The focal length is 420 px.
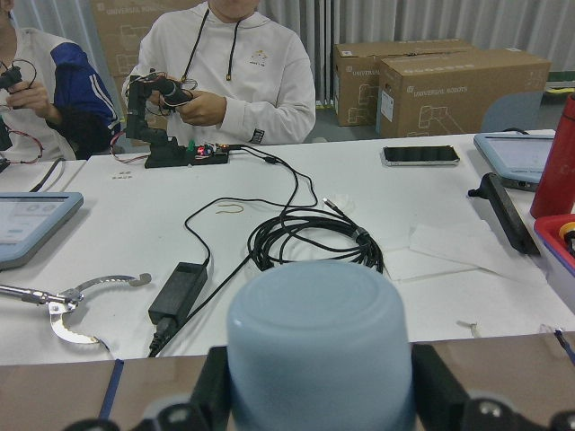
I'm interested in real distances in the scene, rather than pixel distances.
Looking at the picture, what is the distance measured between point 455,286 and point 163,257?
0.48 metres

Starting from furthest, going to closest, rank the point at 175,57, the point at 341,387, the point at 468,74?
1. the point at 468,74
2. the point at 175,57
3. the point at 341,387

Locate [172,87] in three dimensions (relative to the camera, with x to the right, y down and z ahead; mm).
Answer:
(-291, -320, 1045)

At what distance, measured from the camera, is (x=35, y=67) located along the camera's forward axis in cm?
130.6

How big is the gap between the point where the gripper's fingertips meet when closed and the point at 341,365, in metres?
0.05

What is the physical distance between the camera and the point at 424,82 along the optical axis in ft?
7.90

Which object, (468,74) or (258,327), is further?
(468,74)

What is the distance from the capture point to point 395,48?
289.1 cm

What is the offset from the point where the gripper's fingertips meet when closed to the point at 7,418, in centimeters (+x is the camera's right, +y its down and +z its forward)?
(-28.9, 14.3, 24.7)

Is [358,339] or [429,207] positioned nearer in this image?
[358,339]

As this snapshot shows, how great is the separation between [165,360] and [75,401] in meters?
0.09

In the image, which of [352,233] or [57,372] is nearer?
[57,372]

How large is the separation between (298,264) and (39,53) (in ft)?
4.98

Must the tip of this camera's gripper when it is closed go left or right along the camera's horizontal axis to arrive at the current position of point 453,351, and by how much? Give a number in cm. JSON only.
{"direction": "right", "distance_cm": 16.4}

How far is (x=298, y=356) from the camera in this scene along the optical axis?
0.11 metres

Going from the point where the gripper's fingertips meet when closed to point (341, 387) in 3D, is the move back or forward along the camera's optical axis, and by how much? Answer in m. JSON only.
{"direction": "back", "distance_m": 0.049}

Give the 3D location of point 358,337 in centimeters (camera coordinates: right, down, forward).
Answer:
(1.9, 3.3, 11.3)

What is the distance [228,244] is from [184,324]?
0.613 ft

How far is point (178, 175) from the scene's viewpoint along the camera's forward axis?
3.164 feet

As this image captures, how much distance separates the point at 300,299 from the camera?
0.13 m

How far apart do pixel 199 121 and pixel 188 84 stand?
0.504ft

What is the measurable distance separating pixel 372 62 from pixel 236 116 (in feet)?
6.02

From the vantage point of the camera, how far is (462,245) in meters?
0.71

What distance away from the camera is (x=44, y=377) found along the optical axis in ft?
1.46

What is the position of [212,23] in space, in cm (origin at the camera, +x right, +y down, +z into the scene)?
(-22.8, -57.0, 124.0)

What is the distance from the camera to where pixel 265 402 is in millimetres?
117

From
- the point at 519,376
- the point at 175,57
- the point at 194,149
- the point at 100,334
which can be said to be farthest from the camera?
the point at 175,57
